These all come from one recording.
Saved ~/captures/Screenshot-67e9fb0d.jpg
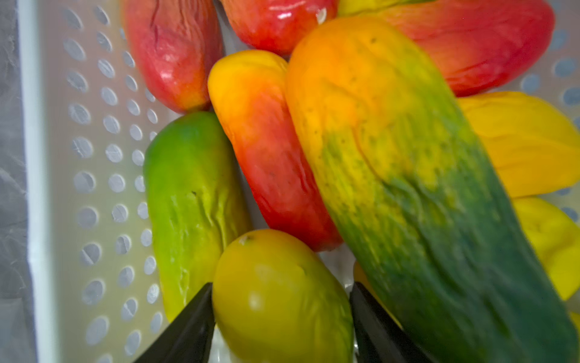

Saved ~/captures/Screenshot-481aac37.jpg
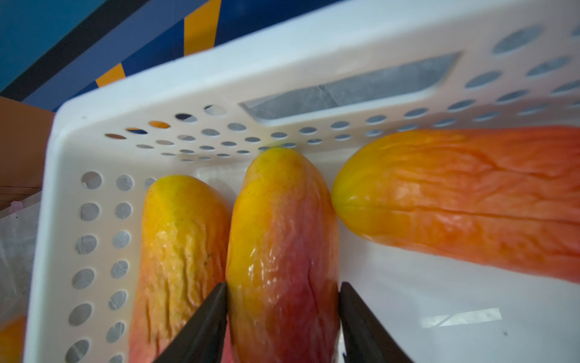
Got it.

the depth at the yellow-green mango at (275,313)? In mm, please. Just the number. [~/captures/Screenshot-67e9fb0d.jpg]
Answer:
68
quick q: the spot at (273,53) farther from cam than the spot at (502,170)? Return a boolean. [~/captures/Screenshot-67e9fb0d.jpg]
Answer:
True
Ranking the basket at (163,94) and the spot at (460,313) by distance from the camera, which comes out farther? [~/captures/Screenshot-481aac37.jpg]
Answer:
spot at (460,313)
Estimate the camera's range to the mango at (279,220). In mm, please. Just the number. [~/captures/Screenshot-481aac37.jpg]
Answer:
79
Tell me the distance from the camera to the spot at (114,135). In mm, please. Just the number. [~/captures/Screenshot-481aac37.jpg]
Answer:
100
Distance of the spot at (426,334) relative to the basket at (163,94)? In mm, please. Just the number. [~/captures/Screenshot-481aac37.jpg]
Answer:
161
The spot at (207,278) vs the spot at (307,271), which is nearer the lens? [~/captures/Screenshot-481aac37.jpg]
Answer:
spot at (307,271)
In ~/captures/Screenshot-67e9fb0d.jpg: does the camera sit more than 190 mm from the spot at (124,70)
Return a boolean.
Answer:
False
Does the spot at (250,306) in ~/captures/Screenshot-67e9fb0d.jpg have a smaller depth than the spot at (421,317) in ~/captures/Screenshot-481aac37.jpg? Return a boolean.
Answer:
True
